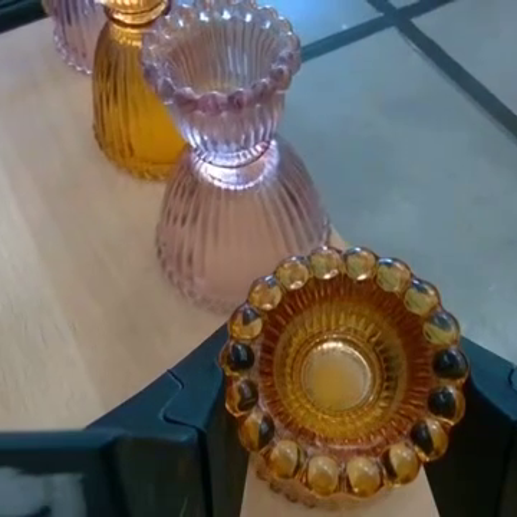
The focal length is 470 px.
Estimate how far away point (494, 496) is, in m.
0.065
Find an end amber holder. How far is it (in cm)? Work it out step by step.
Pixel: (345, 364)
Endpoints: (235, 417), (458, 324)
Size in the image = sqrt((458 - 235)^2 + (417 - 324)^2) = 242 px
Actual size: about 3.8 cm
Depth = focal length * actual size / size in the image = 470 * 3.8 / 242 = 7.4 cm
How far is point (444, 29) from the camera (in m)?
1.749
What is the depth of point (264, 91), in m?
0.105
